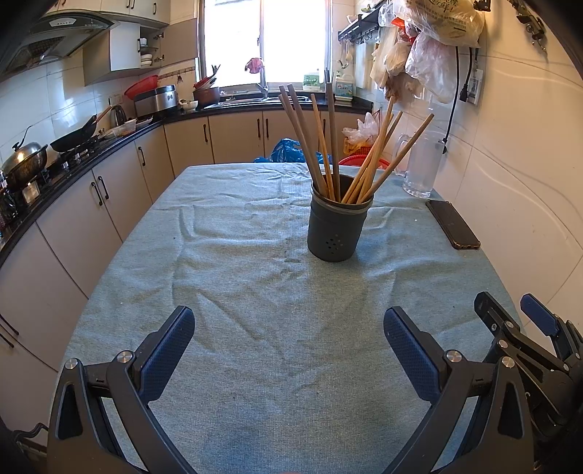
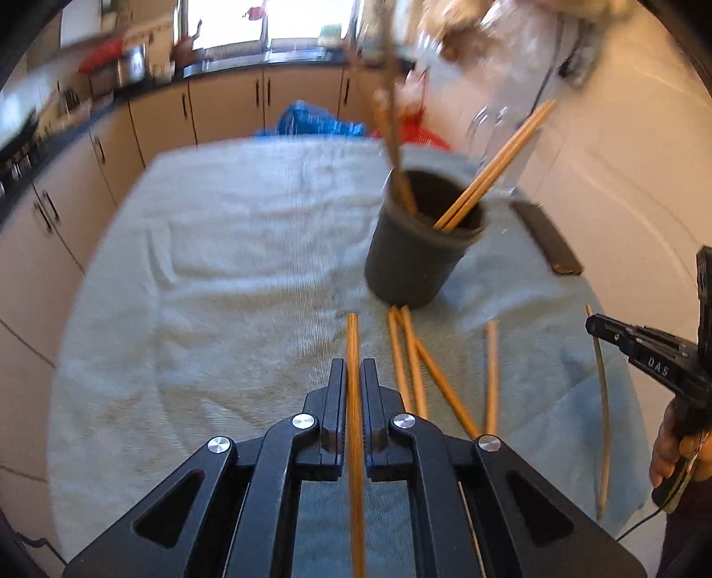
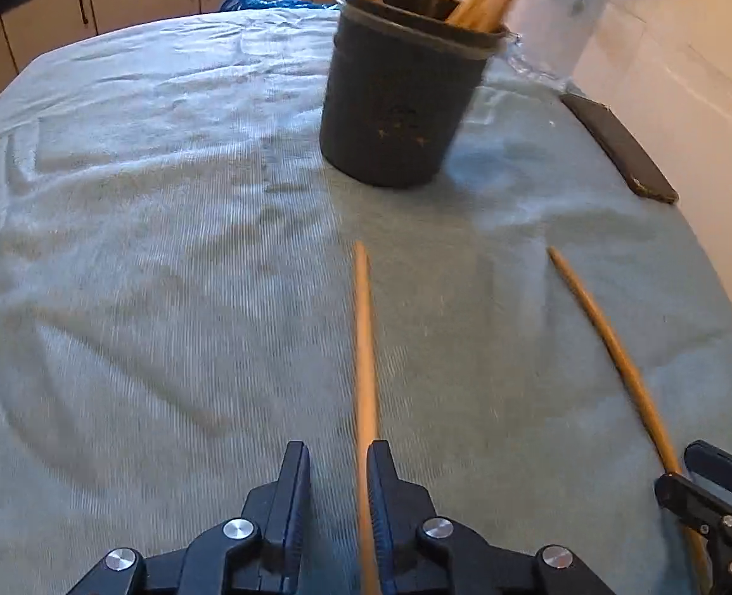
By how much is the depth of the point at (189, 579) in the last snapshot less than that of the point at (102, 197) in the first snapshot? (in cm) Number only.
73.4
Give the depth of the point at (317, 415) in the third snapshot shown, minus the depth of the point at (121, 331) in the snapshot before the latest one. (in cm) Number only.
-5.0
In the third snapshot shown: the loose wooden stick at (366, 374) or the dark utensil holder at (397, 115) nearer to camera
loose wooden stick
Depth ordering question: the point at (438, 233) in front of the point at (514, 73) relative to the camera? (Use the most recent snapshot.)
Yep
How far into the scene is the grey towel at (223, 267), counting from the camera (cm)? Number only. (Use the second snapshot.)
24.5
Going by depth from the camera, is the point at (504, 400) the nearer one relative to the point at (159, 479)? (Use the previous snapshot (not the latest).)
Nope
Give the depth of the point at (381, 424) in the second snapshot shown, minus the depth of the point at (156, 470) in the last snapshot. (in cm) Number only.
-3.6
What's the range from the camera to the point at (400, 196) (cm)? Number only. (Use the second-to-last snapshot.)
18.0
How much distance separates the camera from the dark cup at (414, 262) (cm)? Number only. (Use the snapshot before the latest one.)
19.8
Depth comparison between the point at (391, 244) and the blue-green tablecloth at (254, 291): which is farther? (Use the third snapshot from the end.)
point at (391, 244)
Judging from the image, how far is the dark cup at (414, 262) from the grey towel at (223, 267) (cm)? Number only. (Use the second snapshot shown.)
17.8
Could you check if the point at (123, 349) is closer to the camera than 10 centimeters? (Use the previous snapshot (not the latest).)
Nope
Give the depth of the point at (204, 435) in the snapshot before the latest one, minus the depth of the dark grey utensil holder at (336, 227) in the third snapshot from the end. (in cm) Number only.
-11.9
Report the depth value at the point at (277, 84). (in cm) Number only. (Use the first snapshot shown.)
160.5
